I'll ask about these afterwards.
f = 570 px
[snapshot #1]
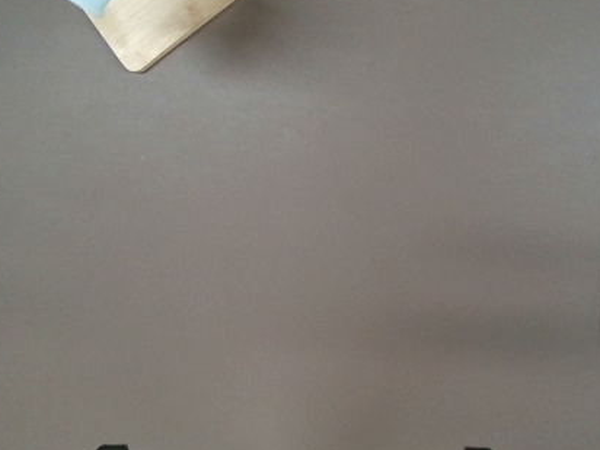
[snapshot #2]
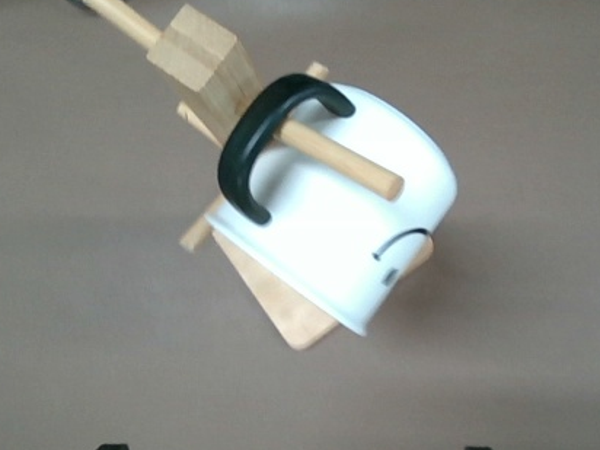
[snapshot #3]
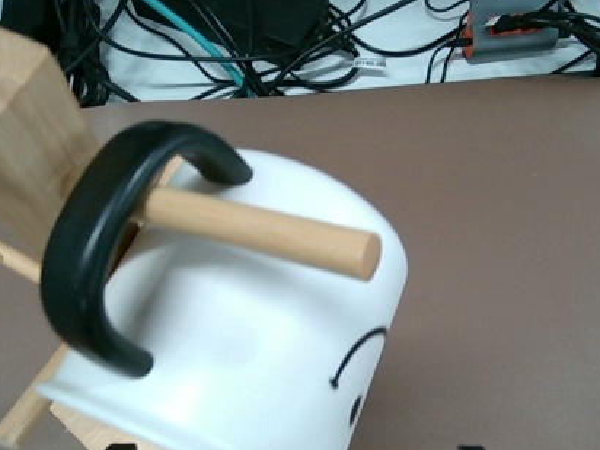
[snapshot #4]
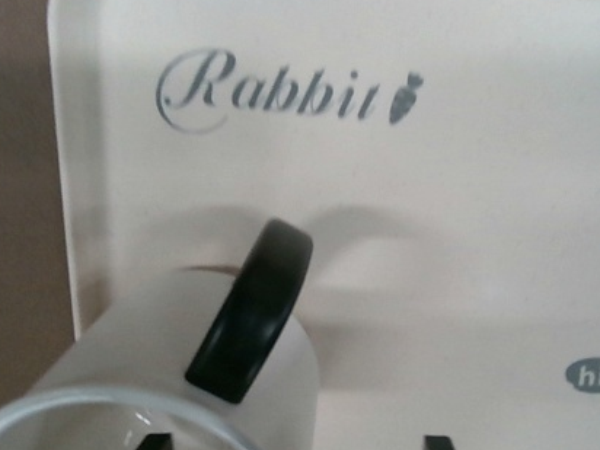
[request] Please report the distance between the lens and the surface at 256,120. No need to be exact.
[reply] ~19cm
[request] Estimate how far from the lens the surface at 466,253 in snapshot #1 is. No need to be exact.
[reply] ~63cm
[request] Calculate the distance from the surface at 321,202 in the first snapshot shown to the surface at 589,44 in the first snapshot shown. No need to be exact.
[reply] ~33cm
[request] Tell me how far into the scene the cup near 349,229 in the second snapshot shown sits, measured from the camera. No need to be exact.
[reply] ~24cm
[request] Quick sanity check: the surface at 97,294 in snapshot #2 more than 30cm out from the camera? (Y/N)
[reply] Y
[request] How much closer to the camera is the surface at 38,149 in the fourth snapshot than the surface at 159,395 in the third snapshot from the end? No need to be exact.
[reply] 32cm
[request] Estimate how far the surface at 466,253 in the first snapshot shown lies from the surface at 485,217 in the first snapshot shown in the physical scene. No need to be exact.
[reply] ~5cm
